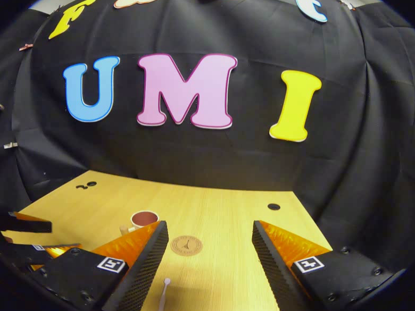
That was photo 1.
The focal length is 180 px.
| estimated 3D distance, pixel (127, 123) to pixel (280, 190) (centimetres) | 72.6 |
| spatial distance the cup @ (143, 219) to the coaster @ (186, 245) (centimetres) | 14.0 |
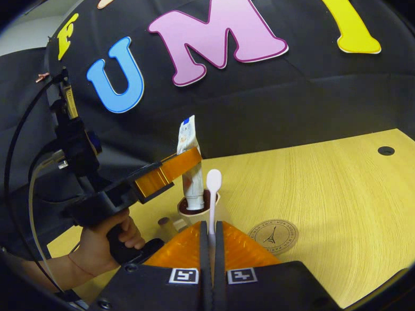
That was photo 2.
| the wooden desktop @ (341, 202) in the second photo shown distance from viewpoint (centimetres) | 22.1 |
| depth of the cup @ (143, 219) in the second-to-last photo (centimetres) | 41.2 |
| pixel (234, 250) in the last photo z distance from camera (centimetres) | 9.2 |
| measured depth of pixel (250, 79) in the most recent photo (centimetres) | 41.3 |
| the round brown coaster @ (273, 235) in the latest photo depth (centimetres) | 23.7 |
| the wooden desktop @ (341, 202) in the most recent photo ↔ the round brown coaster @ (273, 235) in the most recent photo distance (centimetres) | 14.0 |
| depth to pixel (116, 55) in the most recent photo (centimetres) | 46.7 |
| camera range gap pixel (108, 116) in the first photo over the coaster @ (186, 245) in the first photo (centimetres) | 18.9 |
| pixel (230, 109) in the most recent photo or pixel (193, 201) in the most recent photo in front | pixel (193, 201) in the most recent photo |
